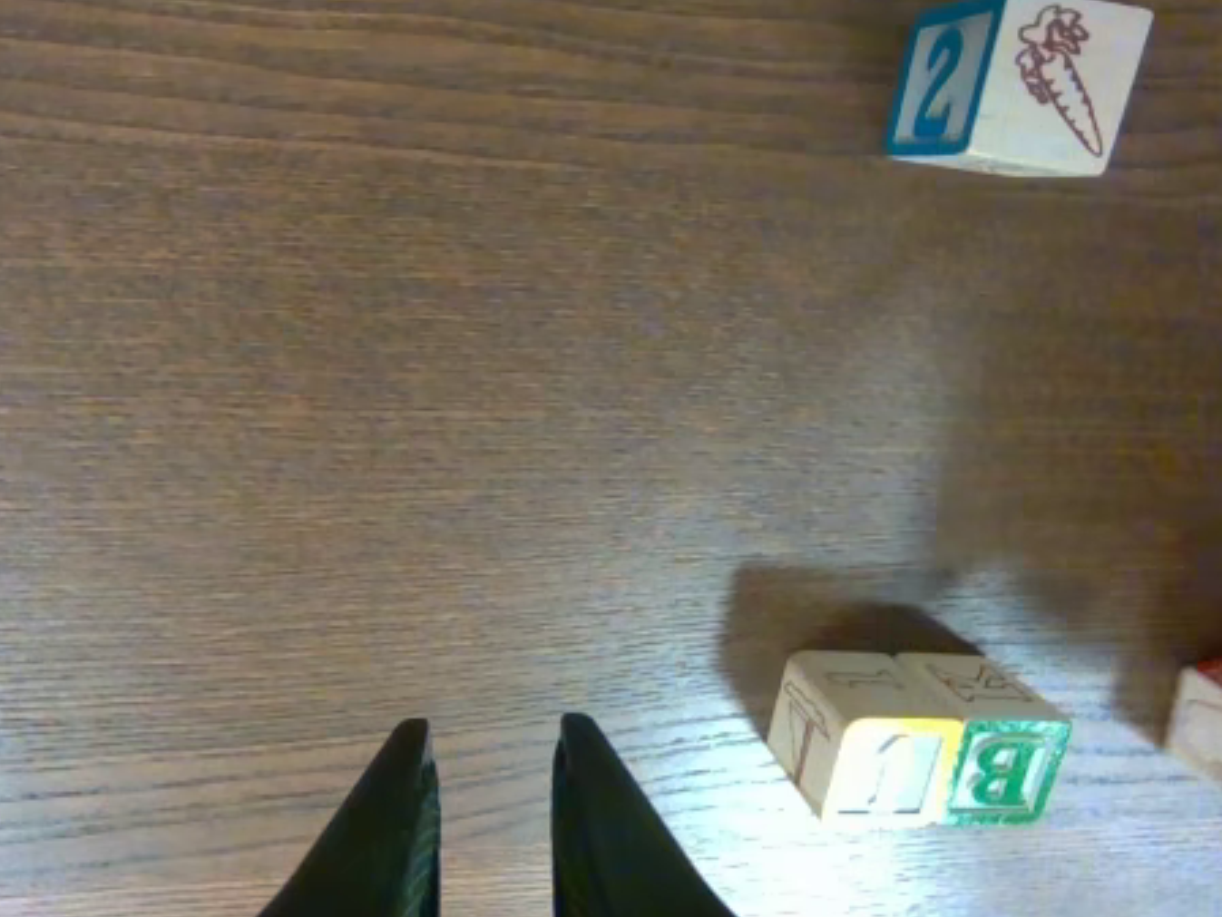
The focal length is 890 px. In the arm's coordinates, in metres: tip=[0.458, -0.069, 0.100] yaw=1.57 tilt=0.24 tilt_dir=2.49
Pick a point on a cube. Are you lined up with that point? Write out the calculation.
Cube: pixel (1024, 55)
Going straight down, the gripper lands at: (431, 473)
Offset right in the picture ~ 0.108 m
Offset up in the picture ~ 0.086 m
Picture right, in the arm's axes = (cos(yaw), sin(yaw)) = (cos(1.57), sin(1.57)) = (0.001, 1.000)
Picture up, in the arm's axes = (-sin(yaw), cos(yaw)) = (-1.000, 0.001)
Move = offset right * picture right + offset up * picture up = 0.108 * (0.001, 1.000) + 0.086 * (-1.000, 0.001) = (-0.086, 0.108) m
Goal = tip + move = (0.458, -0.069) + (-0.086, 0.108) = (0.372, 0.039) m
Length of the move = sqrt((-0.086)**2 + 0.108**2) = 0.138 m
Lined up (within 0.02 m)? 0.138 >= 0.02, so no
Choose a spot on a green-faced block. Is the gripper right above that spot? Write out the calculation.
Green-faced block: pixel (1019, 730)
Going straight down, the gripper lands at: (431, 473)
Offset right in the picture ~ 0.136 m
Offset up in the picture ~ -0.060 m
Picture right, in the arm's axes = (cos(yaw), sin(yaw)) = (cos(1.57), sin(1.57)) = (0.001, 1.000)
Picture up, in the arm's axes = (-sin(yaw), cos(yaw)) = (-1.000, 0.001)
Move = offset right * picture right + offset up * picture up = 0.136 * (0.001, 1.000) + (-0.060) * (-1.000, 0.001) = (0.060, 0.136) m
Goal = tip + move = (0.458, -0.069) + (0.060, 0.136) = (0.518, 0.067) m
Length of the move = sqrt(0.060**2 + 0.136**2) = 0.149 m
Lined up (within 0.02 m)? 0.149 >= 0.02, so no
